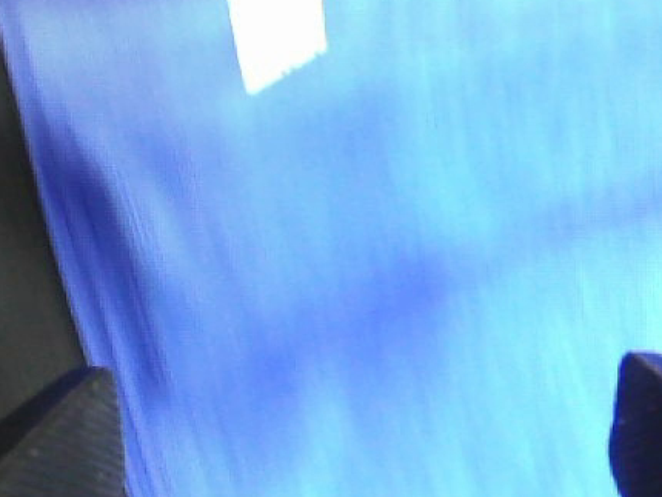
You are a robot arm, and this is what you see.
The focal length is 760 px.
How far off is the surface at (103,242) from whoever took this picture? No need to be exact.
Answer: It's roughly 19 cm from the lens.
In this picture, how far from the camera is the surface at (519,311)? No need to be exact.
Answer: It's 23 cm away.
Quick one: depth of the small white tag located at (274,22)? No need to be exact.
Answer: That's 21 cm.
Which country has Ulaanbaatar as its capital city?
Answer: Ulaanbaatar is the capital city of Mongolia.
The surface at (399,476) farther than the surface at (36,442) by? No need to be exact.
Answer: My estimate is 11 cm.
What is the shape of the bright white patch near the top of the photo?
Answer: The visible part of the white patch is roughly four-sided, with a slanted lower edge.
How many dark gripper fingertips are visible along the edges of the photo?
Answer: Two fingertips
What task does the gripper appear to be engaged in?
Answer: The gripper appears to be approaching or handling a piece of blue fabric.
